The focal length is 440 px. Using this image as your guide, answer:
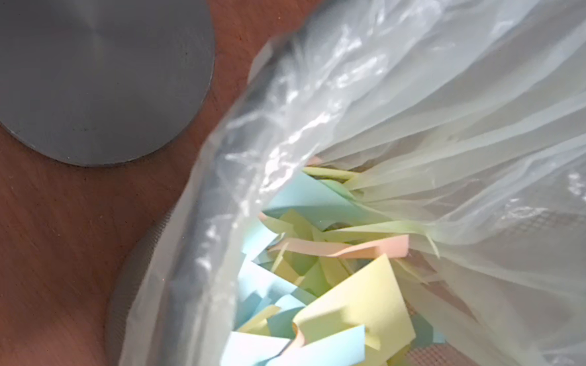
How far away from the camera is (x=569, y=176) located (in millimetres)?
203

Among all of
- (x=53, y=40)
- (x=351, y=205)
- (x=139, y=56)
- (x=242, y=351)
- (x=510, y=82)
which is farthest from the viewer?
(x=139, y=56)

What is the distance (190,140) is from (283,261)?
0.444 ft

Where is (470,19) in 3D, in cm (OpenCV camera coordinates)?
(4.1, -3.8, 13.5)

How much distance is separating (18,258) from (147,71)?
0.164 meters

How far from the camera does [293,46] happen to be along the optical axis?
9.7cm

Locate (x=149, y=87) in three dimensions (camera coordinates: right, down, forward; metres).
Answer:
(-0.109, -0.069, 0.330)

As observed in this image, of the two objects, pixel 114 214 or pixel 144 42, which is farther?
pixel 144 42

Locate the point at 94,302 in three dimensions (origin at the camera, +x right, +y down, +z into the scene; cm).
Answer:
(-14.0, 8.0, 29.0)

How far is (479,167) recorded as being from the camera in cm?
21.1

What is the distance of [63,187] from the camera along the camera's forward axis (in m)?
0.291

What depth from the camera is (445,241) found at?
0.259 m

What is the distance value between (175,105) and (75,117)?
0.256 feet

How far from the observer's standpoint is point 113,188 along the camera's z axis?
12.21 inches

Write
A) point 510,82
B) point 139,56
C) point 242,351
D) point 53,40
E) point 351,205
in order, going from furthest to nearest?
point 139,56, point 53,40, point 351,205, point 242,351, point 510,82

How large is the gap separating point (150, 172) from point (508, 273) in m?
0.223

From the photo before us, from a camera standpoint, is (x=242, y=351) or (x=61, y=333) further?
(x=61, y=333)

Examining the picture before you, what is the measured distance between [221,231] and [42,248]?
258mm

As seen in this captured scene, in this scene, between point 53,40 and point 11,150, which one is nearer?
point 11,150

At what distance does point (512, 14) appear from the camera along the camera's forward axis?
14.0 centimetres

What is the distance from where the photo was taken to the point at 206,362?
72 mm

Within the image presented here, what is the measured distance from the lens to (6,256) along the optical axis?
0.264 metres

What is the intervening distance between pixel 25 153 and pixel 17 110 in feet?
0.095
